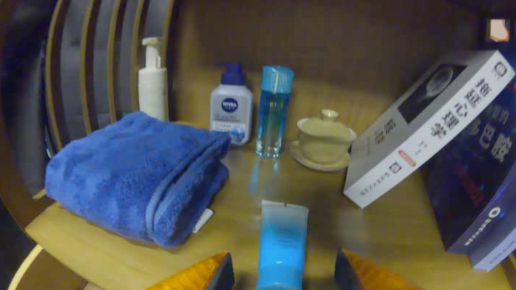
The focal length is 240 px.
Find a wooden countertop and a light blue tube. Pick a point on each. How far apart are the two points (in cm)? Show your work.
Wooden countertop: pixel (385, 237), depth: about 22.5 cm
Light blue tube: pixel (282, 251), depth: about 15.7 cm
Difference across the image: about 10.6 cm
Depth difference = 22.5 - 15.7 = 6.8 cm
Straight-line distance = sqrt(difference across the image^2 + depth difference^2) = sqrt(10.6^2 + 6.8^2) = 12.6 cm
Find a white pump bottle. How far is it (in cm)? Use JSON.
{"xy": [153, 81], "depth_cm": 27.9}
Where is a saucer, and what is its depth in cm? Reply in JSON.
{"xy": [325, 168], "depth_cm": 30.9}
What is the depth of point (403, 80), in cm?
32.7
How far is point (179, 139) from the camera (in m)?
0.227
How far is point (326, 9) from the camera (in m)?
0.281
